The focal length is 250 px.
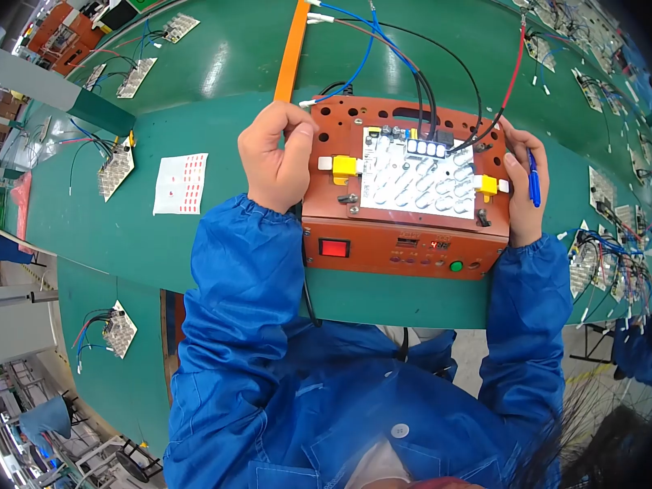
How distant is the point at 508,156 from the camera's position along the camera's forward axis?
0.692ft

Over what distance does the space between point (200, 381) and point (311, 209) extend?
0.244m

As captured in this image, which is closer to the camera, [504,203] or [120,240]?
[504,203]

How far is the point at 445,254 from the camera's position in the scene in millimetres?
279

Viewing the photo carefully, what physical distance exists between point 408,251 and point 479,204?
101 millimetres

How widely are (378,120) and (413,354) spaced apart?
455 millimetres

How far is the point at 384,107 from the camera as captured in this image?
258 mm

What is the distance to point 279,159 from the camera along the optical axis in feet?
0.708

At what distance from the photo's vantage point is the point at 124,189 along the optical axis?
37.2 centimetres

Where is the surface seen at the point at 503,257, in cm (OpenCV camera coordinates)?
(24.0, 1.6, 27.4)

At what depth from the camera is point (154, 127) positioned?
36.9 cm

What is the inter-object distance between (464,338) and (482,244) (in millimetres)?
1057

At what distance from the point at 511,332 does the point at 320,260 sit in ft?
0.969

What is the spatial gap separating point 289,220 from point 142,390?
55.4cm

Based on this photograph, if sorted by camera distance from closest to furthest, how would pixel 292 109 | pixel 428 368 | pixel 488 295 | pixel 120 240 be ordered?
1. pixel 292 109
2. pixel 488 295
3. pixel 120 240
4. pixel 428 368

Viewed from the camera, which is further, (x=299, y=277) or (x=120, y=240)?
(x=120, y=240)

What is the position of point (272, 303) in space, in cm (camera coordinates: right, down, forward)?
(-6.2, 6.8, 28.0)

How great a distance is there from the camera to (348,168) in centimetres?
24.4

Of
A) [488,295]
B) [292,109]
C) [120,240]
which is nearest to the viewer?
[292,109]

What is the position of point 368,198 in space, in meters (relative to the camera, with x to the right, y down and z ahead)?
(0.043, -0.046, 0.248)

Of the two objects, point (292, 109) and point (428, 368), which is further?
point (428, 368)

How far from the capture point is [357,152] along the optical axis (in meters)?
0.261

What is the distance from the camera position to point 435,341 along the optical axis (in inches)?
19.89
